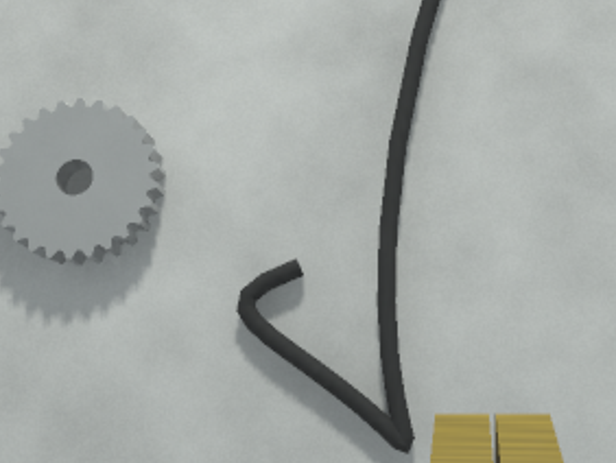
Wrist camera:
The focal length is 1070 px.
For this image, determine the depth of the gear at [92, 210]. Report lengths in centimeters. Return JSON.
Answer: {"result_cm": 31.5}
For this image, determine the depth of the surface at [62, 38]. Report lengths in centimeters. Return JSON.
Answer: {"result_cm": 34.0}
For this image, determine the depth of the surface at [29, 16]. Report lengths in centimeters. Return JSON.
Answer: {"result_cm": 34.3}
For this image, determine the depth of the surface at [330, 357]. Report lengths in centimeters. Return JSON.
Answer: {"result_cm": 30.4}
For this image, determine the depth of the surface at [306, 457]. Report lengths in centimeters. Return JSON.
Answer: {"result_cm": 29.8}
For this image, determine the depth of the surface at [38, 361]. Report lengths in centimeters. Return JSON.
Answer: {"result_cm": 31.6}
